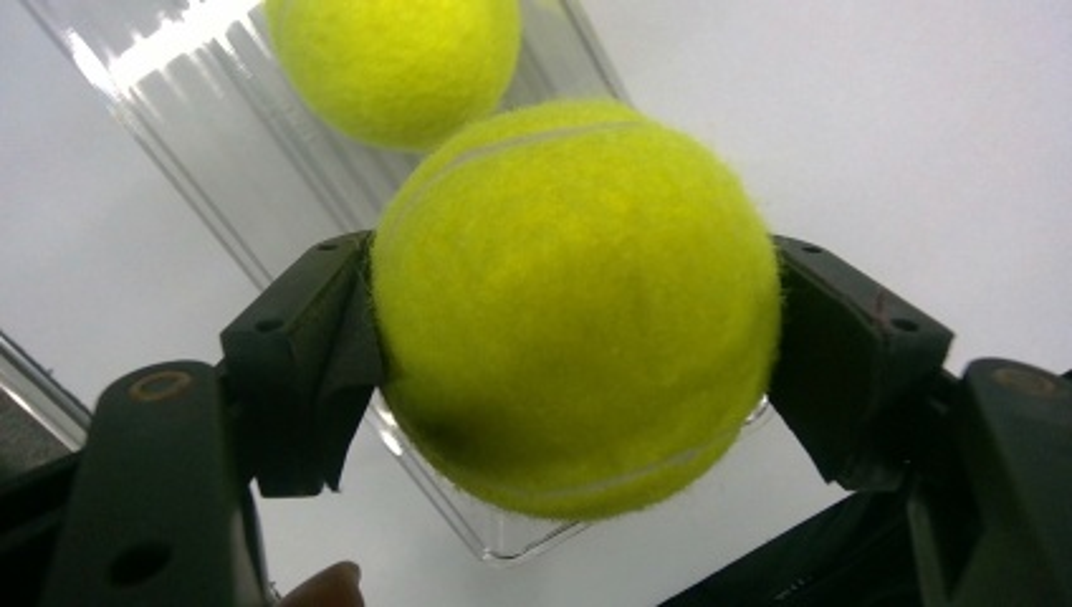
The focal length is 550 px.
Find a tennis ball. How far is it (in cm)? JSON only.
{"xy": [395, 64], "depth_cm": 12.8}
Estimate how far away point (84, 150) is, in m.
0.187
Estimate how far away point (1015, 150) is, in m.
0.215
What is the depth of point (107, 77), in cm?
18.1
